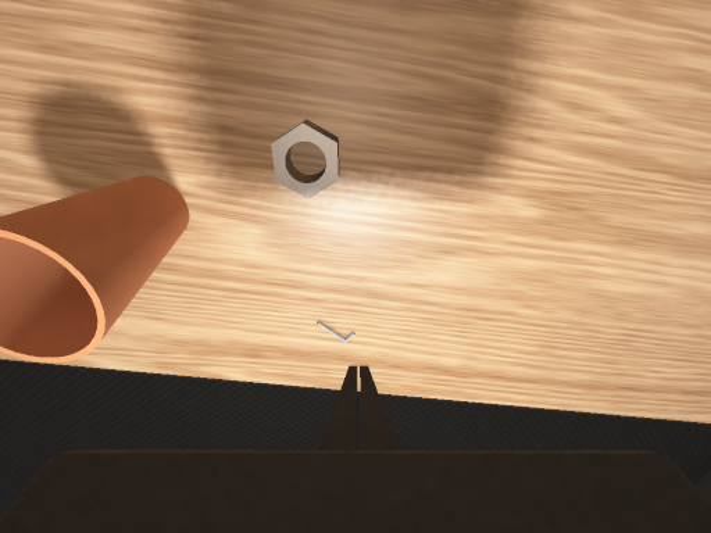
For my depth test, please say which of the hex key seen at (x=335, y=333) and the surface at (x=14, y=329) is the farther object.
the hex key seen at (x=335, y=333)
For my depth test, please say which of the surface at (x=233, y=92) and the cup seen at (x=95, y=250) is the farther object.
the surface at (x=233, y=92)
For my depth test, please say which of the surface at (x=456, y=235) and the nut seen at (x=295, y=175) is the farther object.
the surface at (x=456, y=235)
